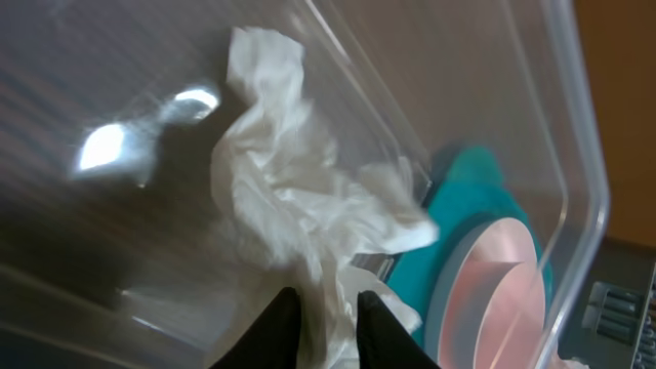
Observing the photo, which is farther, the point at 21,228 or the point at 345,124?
the point at 345,124

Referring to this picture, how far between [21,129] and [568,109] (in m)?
0.523

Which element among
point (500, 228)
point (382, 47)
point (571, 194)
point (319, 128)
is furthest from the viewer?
point (571, 194)

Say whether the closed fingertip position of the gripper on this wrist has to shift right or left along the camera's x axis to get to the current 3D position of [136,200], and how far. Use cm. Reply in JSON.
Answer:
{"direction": "left", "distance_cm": 8.0}

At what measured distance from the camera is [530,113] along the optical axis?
0.360 m

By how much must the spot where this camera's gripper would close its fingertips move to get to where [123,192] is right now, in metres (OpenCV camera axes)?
(-0.083, -0.031, 0.040)

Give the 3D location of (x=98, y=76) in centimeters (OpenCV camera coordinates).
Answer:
(-8.8, -4.2, 12.6)

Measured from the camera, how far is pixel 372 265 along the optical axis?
22.2 centimetres

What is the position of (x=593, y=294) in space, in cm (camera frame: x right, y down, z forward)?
(31.6, 13.0, 39.2)

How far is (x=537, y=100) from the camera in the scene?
0.368 metres

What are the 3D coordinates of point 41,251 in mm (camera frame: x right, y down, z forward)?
(-106, 24, 122)

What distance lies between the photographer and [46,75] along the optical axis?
11.7 cm

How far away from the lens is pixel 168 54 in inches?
5.51

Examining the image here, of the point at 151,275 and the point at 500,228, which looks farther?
the point at 500,228

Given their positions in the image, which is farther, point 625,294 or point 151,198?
point 625,294

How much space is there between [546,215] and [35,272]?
1.601 feet

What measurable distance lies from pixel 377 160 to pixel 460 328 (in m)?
0.140

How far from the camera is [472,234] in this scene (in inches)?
11.27

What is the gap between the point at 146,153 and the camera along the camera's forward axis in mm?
139

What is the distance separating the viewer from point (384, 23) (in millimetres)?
216

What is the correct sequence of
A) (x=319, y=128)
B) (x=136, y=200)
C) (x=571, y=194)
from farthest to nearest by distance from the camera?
(x=571, y=194)
(x=319, y=128)
(x=136, y=200)

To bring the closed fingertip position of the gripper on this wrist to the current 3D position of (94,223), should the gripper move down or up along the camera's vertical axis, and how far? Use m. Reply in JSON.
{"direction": "up", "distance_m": 0.018}

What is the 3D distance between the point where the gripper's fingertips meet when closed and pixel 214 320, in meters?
0.095

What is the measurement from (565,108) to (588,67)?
51mm

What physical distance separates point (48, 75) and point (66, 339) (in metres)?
0.100

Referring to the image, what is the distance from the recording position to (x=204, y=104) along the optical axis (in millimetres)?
151

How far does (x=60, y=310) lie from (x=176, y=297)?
0.042 metres
